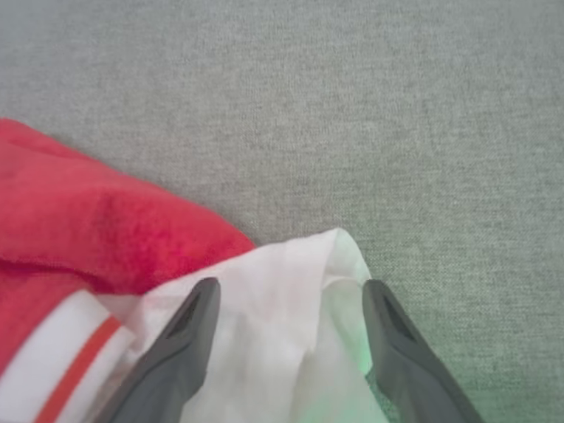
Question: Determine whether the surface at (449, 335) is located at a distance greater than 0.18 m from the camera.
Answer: No

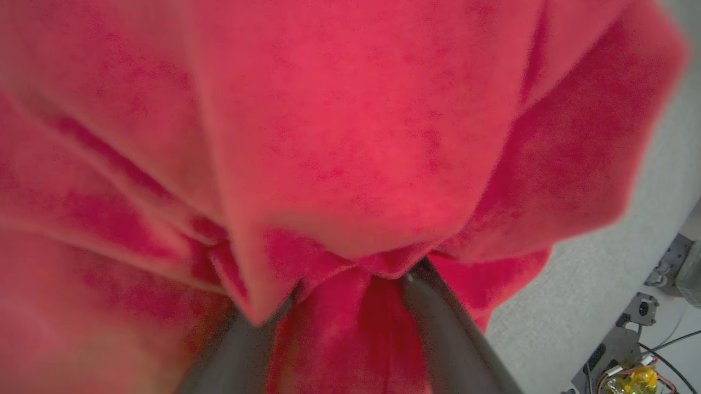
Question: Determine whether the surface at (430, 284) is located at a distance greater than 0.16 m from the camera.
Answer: No

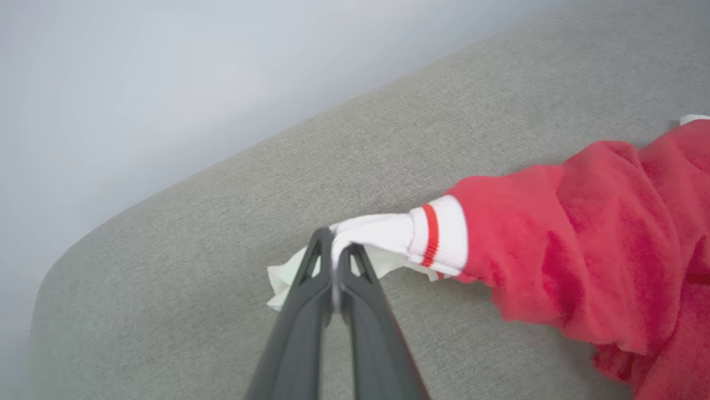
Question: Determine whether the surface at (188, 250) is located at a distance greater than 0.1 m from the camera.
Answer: Yes

